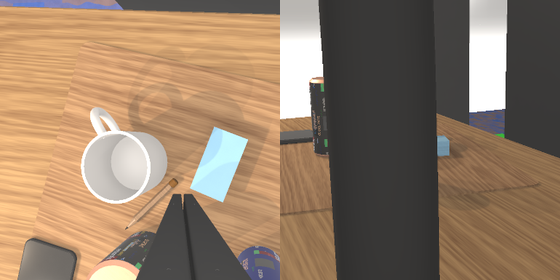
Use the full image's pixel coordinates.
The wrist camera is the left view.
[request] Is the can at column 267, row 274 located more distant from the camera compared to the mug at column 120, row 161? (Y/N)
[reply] N
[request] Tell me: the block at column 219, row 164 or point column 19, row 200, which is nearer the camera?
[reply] The block at column 219, row 164
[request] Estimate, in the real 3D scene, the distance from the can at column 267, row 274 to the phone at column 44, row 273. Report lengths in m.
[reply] 0.289 metres
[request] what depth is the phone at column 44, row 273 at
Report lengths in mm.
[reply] 499 millimetres
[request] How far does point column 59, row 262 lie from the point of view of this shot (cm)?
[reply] 49.4 centimetres
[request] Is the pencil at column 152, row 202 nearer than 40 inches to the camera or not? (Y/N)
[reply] Y
